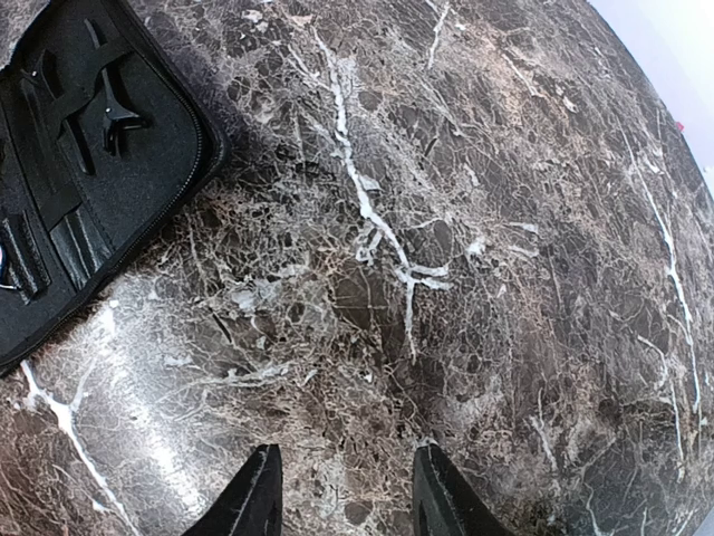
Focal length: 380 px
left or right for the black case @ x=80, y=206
left
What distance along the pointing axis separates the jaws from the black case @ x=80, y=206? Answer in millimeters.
116 mm
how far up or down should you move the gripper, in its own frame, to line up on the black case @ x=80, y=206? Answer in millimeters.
up: 42 mm
